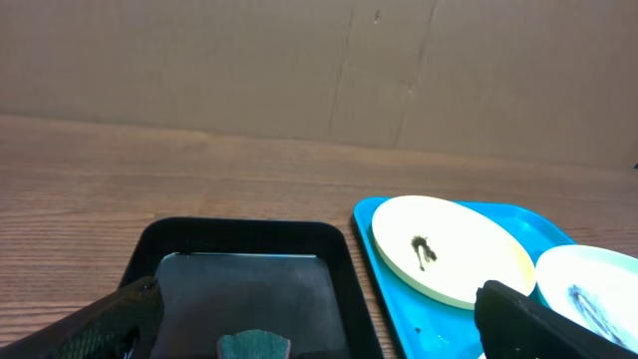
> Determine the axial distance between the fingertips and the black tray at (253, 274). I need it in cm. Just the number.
16.8
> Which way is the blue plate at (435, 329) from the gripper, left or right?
right
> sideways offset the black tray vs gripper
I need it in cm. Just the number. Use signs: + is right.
-6.3
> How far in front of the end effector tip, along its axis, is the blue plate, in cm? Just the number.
13.3
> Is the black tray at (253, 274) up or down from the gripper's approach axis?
down
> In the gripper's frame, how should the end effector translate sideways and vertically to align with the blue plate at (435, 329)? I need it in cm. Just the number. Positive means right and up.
10.5, -17.9
